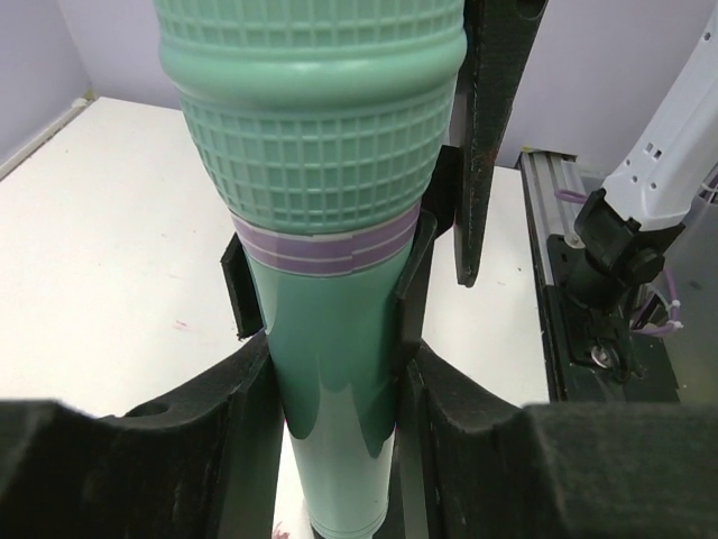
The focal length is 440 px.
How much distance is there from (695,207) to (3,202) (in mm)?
980

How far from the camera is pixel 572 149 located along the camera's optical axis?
0.72 meters

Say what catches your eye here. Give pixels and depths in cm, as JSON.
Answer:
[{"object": "microphone", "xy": [325, 168], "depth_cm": 6.4}]

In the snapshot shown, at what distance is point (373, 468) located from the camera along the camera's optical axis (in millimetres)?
132

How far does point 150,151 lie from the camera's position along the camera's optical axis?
642 millimetres

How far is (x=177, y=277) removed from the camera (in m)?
0.49

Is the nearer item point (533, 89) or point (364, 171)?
point (364, 171)

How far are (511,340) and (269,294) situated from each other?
1.454 feet

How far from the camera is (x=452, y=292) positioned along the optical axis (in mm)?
523

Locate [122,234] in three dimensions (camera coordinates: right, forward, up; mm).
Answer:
(-291, 530, 49)

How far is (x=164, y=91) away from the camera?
28.90 inches

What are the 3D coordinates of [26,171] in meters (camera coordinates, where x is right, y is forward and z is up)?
(-0.454, 0.588, 0.140)

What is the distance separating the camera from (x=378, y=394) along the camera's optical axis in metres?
0.11

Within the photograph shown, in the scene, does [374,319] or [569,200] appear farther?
[569,200]

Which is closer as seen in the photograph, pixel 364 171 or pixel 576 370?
pixel 364 171

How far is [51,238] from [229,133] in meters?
0.57

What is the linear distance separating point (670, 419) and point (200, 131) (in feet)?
0.22

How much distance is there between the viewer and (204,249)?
20.76 inches
